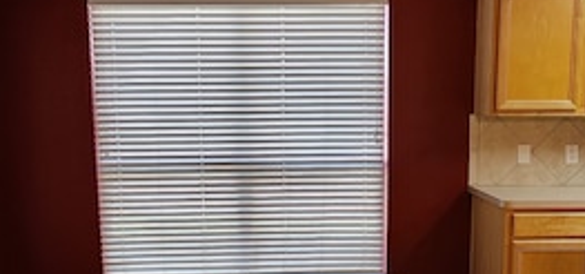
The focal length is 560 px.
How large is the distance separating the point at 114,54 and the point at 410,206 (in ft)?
6.36

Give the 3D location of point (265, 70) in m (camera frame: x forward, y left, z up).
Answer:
(3.27, 0.15, 0.38)

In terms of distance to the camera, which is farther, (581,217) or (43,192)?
(43,192)

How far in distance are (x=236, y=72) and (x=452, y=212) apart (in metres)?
1.54

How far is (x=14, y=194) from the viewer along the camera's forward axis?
3325 mm

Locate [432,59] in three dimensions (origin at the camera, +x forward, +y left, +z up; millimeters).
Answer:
(3296, -818, 446)

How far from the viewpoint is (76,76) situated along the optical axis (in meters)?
3.27

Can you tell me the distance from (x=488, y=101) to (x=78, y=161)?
236 centimetres

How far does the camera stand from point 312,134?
10.9ft

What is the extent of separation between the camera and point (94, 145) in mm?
3307

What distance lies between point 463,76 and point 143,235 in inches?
83.3

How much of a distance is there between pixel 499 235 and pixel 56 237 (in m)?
2.54

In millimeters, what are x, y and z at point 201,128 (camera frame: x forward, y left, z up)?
(3293, 530, 44)

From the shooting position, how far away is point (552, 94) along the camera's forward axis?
9.88 feet

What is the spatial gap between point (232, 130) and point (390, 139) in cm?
93

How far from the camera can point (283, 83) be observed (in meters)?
3.28

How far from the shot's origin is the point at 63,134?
3.30 metres

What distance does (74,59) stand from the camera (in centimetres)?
327

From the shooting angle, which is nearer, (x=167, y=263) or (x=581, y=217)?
(x=581, y=217)

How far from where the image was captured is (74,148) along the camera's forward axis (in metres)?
3.31
